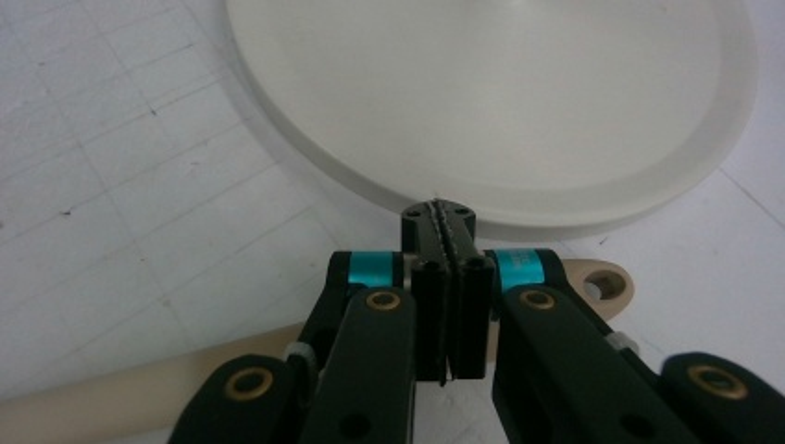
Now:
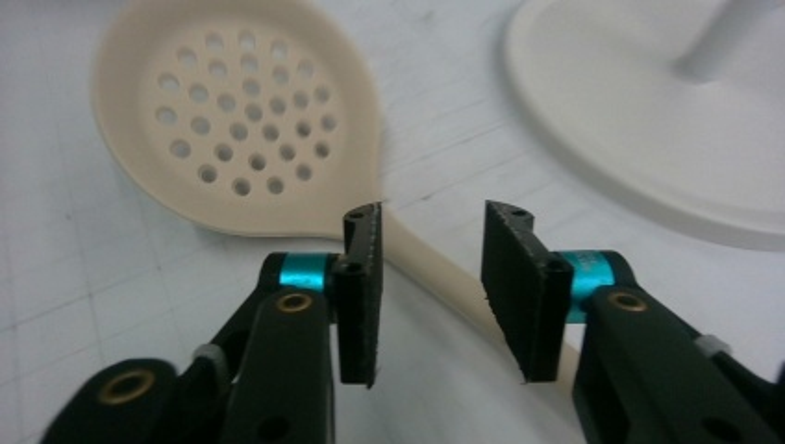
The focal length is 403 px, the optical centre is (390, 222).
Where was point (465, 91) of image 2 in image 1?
[172, 27]
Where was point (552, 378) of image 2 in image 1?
on the gripper
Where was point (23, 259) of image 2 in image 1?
out of view
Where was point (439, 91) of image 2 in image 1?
[131, 30]
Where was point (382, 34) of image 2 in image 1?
out of view
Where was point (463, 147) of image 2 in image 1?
[146, 121]
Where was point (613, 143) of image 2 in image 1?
[352, 102]
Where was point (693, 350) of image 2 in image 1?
on the gripper
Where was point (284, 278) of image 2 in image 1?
on the gripper
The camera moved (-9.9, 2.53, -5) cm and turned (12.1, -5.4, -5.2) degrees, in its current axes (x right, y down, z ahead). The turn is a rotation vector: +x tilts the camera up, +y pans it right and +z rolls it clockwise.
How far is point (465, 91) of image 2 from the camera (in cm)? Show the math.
In image 1: (172, 27)
Lens distortion: small
Corrected for the turn = (172, 27) rotated by (-12.1, 5.4, 5.2) degrees = (246, 114)
Disparity in x = 246 - 465 = -219 px
Pixels from centre = 246 - 390 = -144 px
Depth = (focal length × move right - pixels from centre × move ahead) / disparity = (403 × (-9.9) - (-144) × (-5)) / (-219) = (-3989.7 - 720) / (-219) = -4709.7 / (-219) = 21.5 cm
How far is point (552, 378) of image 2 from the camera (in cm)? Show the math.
In image 1: it moves with the camera, so can't triangulate
Depth by eye ≈ 8.1 cm
